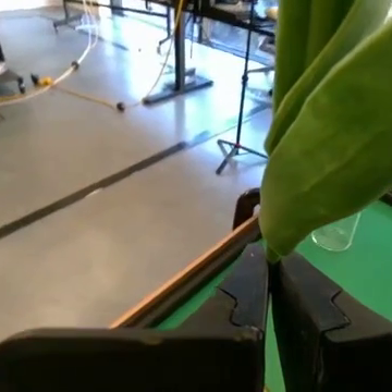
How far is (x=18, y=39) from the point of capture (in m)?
3.878

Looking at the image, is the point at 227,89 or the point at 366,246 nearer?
the point at 366,246

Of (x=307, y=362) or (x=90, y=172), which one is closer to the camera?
(x=307, y=362)

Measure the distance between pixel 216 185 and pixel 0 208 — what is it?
109.9 centimetres

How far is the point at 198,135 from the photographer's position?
2506 mm

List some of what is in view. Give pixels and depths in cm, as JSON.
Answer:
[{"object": "tulip stem", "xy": [363, 120], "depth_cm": 6.3}]

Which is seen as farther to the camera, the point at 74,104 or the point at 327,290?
the point at 74,104

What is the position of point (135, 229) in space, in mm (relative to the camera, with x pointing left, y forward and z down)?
(284, 1742, 160)

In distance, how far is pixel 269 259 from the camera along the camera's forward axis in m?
0.090

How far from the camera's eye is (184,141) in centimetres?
244.1

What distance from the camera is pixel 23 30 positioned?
162.45 inches

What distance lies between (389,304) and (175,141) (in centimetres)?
213.2

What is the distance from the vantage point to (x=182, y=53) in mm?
2936

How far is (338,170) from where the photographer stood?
69mm

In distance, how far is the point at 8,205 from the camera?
6.074 ft

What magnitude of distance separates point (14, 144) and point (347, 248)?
230.2 centimetres

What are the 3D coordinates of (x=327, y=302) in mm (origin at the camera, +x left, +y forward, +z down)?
(-25, 65, 20)

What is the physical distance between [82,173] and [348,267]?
186.0cm
